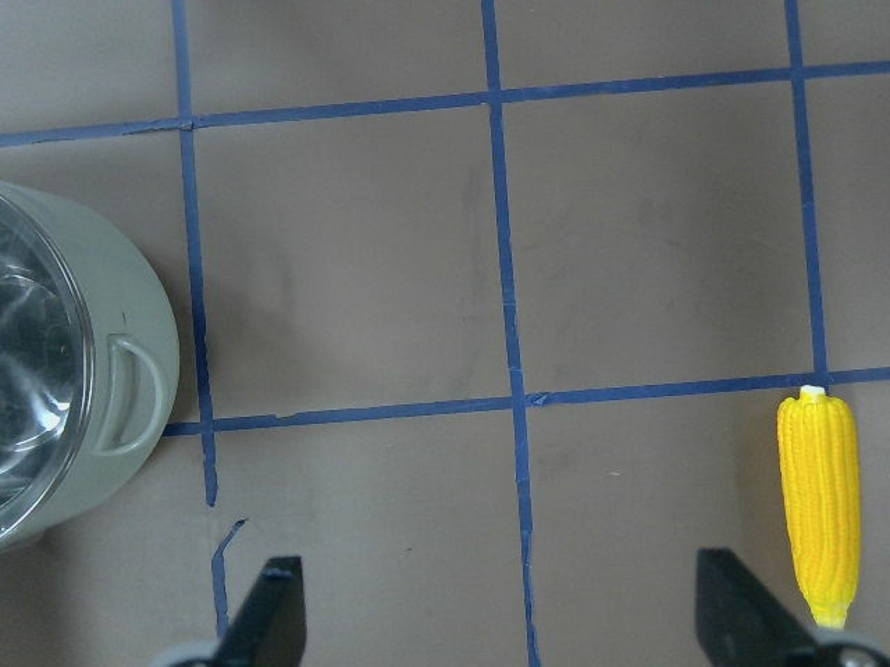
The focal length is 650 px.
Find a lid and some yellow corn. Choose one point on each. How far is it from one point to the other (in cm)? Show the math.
Lid: pixel (45, 325), depth ≈ 44.4 cm
Yellow corn: pixel (816, 424), depth ≈ 46.2 cm
Difference in the image plane ≈ 54.7 cm
Depth difference = 46.2 − 44.4 = 1.8 cm
Straight-line distance = √(difference in the image plane² + depth difference²) = √(54.7² + 1.8²) = 54.7 cm
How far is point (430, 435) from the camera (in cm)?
50.4
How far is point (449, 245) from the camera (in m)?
0.50
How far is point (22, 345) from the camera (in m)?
0.45
